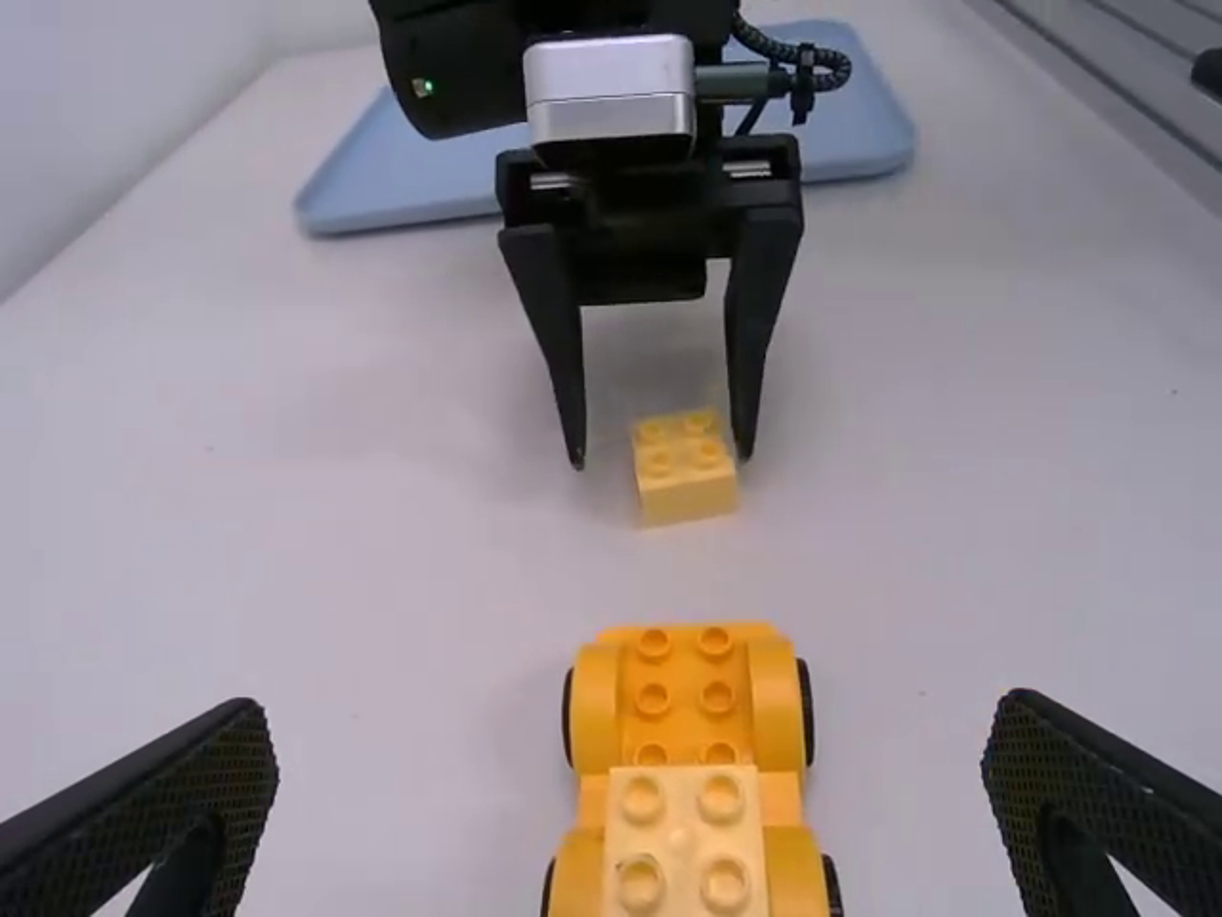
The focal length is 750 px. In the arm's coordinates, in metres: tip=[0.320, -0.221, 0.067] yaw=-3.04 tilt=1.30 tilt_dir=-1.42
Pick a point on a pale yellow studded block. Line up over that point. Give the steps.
Pale yellow studded block: pixel (684, 831)
Where the gripper would land: (695, 906)
Error right in the picture: about -0.001 m
Error up in the picture: about 0.014 m
Picture right, in the arm's axes = (cos(yaw), sin(yaw)) = (cos(-3.04), sin(-3.04)) = (-0.995, -0.101)
Picture up, in the arm's axes = (-sin(yaw), cos(yaw)) = (0.101, -0.995)
Move = error right * picture right + error up * picture up = -0.001 * (-0.995, -0.101) + 0.014 * (0.101, -0.995) = (0.002, -0.014) m
Target = tip + move = (0.320, -0.221) + (0.002, -0.014) = (0.322, -0.235) m
Length of the move = sqrt(0.002^2 + (-0.014)^2) = 0.014 m
Lined up before the move (within 0.02 m)? 0.014 < 0.02, so yes
